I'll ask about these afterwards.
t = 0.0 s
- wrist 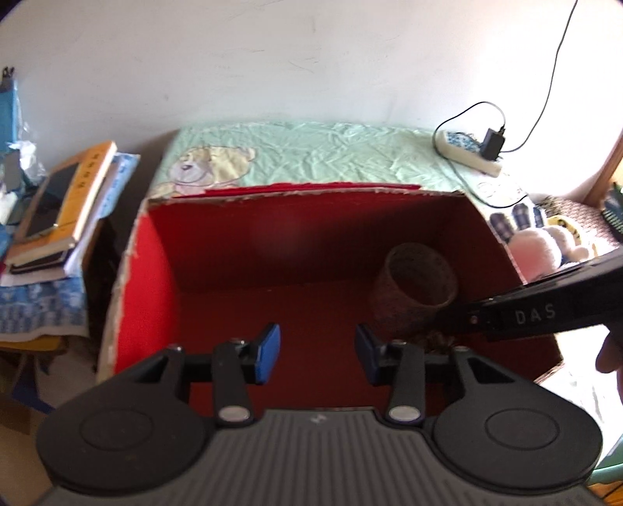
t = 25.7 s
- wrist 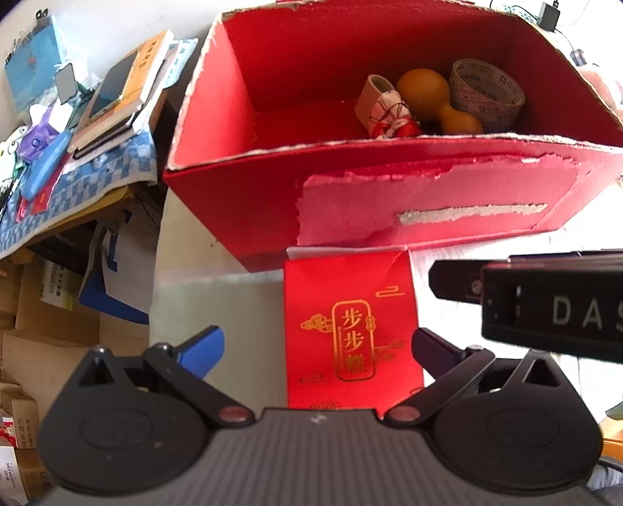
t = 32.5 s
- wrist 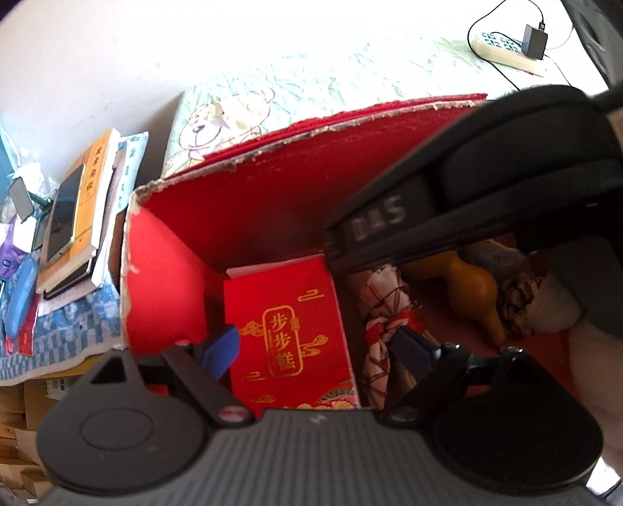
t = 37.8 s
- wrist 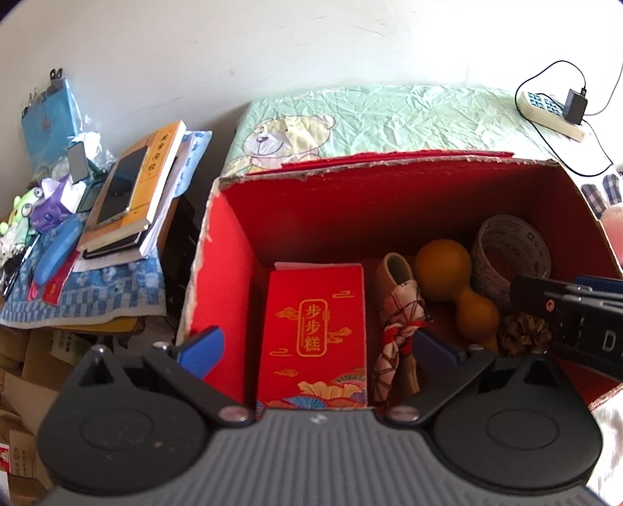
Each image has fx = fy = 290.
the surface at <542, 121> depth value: 402 mm
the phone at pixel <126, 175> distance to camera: 390 mm
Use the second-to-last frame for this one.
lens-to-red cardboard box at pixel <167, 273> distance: 163 mm
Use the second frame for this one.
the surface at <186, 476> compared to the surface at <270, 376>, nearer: The surface at <186, 476>
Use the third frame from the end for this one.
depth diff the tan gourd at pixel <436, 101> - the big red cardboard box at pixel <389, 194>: 87 mm
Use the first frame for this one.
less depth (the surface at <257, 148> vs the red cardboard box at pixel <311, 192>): The red cardboard box at pixel <311, 192>
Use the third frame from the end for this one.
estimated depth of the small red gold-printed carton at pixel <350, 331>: 159 mm
